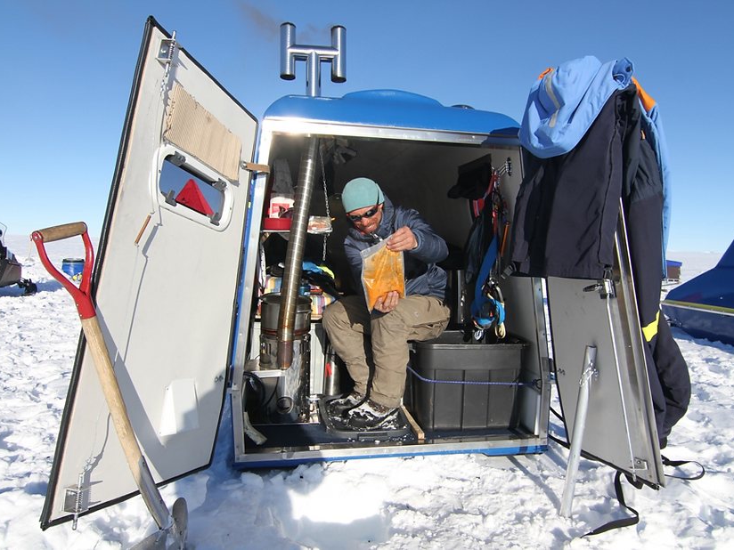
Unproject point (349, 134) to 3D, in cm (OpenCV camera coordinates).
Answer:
(-10, -81, 254)

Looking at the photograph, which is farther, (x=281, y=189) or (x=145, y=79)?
(x=281, y=189)

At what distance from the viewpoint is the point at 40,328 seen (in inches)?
252

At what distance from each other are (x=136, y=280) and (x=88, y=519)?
1.06 m

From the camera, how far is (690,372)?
4502 millimetres

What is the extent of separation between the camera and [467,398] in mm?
2845

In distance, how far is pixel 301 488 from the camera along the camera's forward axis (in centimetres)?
231

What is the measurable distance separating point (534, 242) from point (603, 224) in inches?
14.2

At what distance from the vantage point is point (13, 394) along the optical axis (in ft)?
11.8

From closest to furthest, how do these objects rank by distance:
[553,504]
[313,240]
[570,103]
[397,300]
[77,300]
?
[77,300]
[570,103]
[553,504]
[397,300]
[313,240]

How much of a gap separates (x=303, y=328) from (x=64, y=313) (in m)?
7.08

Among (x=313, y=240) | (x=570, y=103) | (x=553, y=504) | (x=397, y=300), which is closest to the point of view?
(x=570, y=103)

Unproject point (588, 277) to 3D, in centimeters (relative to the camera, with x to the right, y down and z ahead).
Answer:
(96, 1, 190)

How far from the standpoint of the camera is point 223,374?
94.2 inches

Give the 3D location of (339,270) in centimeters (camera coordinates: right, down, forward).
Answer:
(-28, -4, 456)

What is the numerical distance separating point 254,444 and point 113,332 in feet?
3.81

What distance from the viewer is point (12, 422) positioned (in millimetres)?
3056

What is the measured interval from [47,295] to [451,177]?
10114mm

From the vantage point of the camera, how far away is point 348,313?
3.22 meters

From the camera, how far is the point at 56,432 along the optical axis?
2909 millimetres

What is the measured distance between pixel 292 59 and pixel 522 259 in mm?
2611

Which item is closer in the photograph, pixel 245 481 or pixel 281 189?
pixel 245 481
